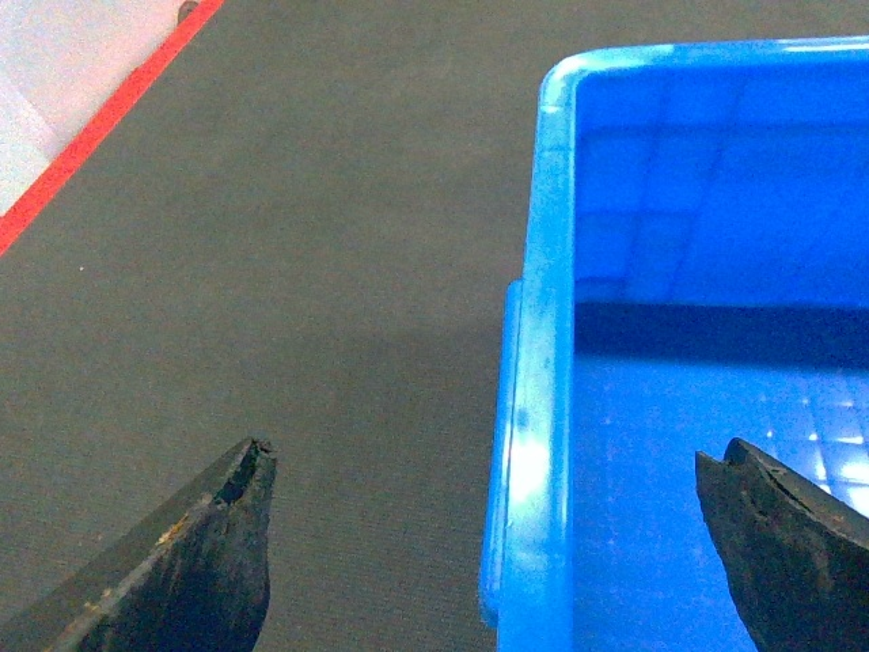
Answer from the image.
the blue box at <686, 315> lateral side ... Right.
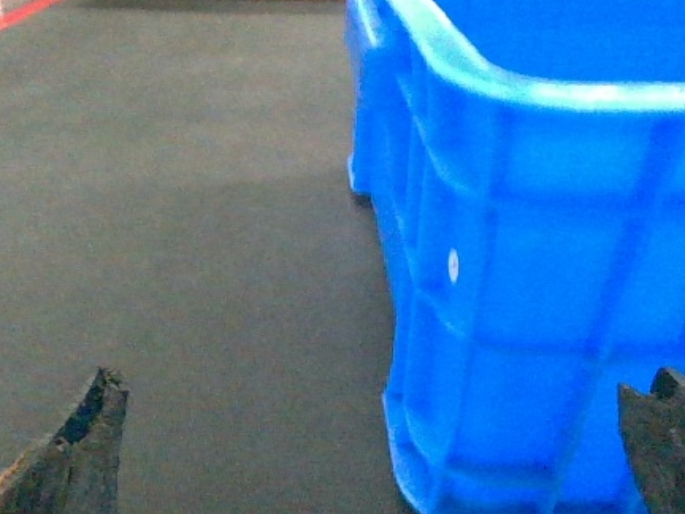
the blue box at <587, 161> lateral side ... Right.
